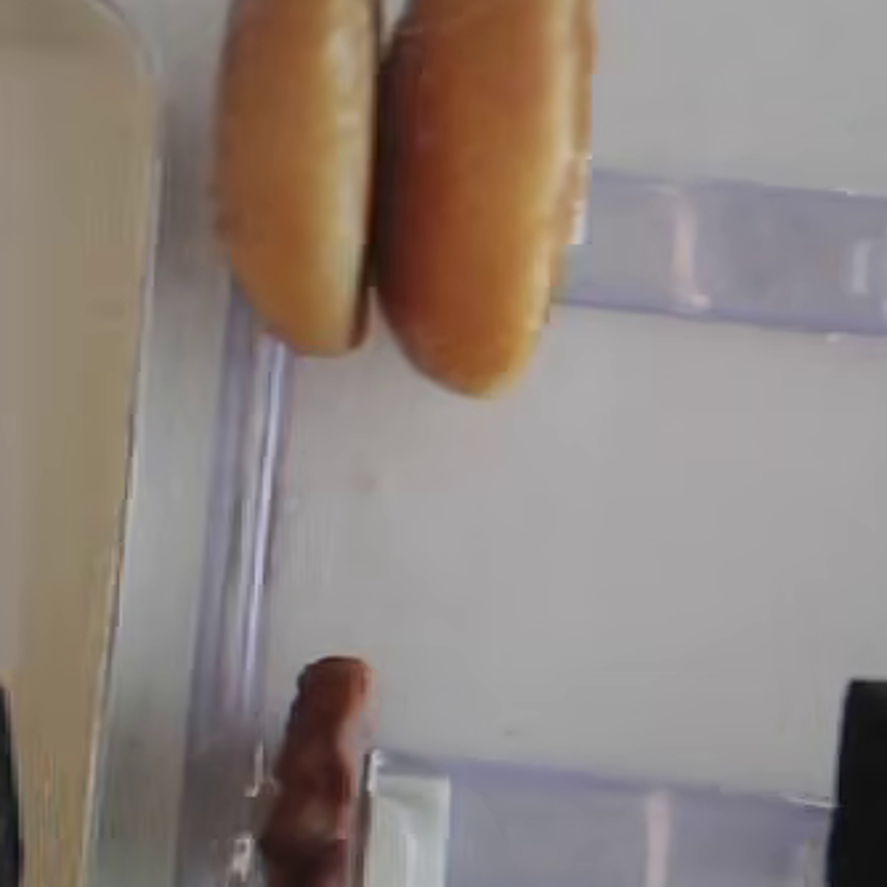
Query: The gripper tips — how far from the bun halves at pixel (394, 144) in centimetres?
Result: 14.3 cm
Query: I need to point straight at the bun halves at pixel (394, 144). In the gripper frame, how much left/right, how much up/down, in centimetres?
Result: left: 0.5 cm, up: 4.2 cm
